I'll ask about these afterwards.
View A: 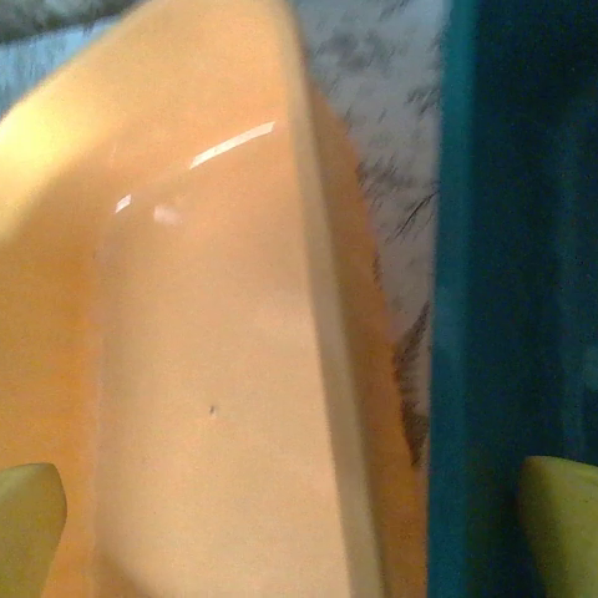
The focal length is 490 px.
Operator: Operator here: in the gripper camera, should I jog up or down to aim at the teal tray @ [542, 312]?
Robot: up
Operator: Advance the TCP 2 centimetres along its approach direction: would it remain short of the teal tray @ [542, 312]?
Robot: yep
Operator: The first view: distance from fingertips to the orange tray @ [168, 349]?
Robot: 11.7 centimetres
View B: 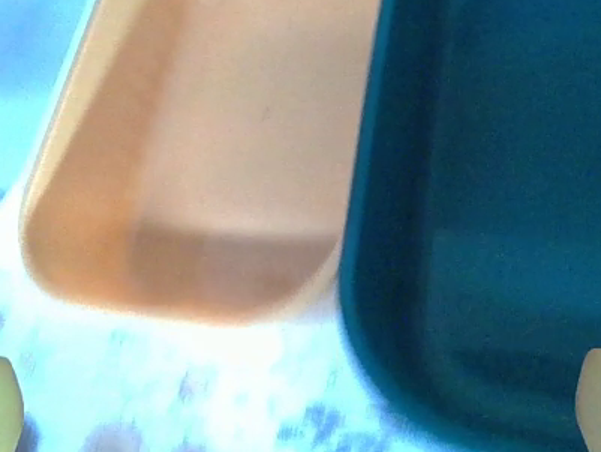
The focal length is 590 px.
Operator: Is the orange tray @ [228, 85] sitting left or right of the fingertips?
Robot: left
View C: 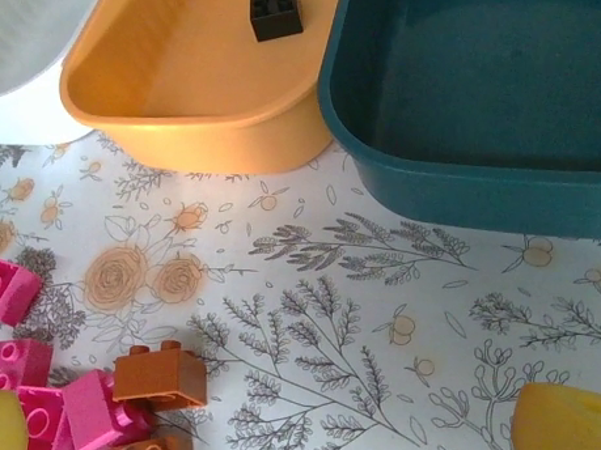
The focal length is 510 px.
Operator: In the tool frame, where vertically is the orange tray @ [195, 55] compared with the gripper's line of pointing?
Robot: up: 2.4 centimetres
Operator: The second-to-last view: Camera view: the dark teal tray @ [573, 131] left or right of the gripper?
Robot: right
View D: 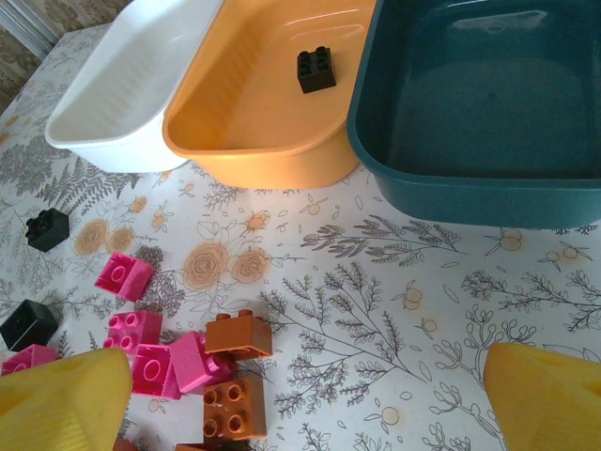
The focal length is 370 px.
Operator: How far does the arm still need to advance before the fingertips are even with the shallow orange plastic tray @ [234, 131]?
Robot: 28.7 centimetres
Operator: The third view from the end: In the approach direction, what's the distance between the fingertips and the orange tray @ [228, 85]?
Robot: 25.3 centimetres
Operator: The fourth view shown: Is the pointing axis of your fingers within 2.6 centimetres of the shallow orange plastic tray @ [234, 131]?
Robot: nope
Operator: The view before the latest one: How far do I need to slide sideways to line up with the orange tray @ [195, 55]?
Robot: left: 4.6 centimetres
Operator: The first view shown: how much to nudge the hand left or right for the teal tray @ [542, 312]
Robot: right: 6.5 centimetres
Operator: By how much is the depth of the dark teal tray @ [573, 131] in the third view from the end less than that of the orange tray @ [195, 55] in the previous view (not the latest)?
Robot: 11.0 centimetres
